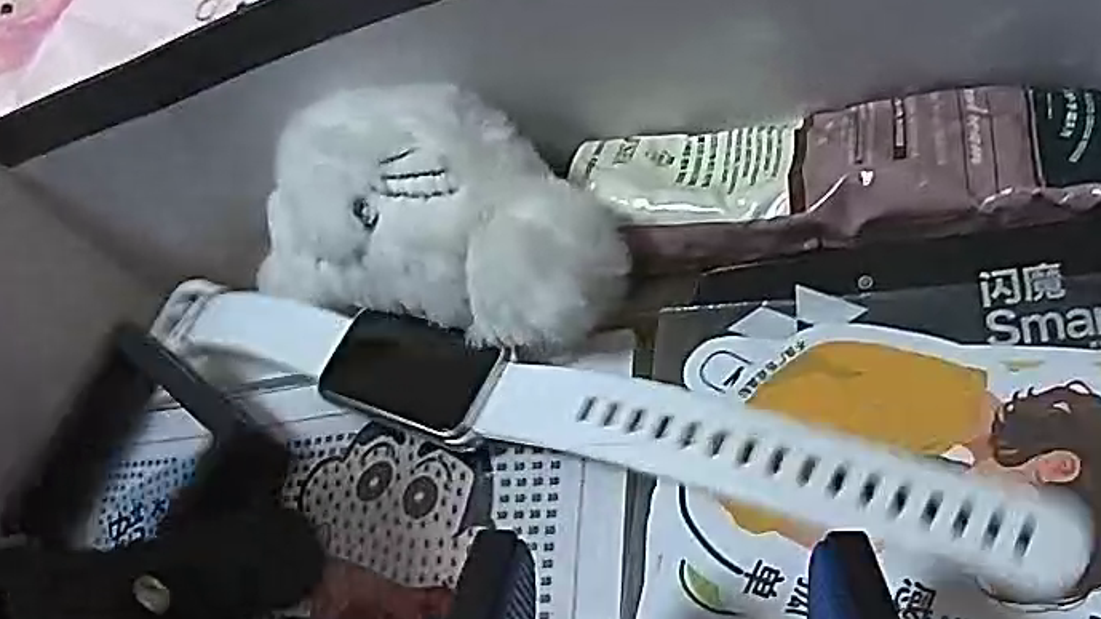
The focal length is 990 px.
depth of the white smartwatch at (683,440)
(in cm) Round it. Digits only. If it isn't there, say not visible.
Answer:
16
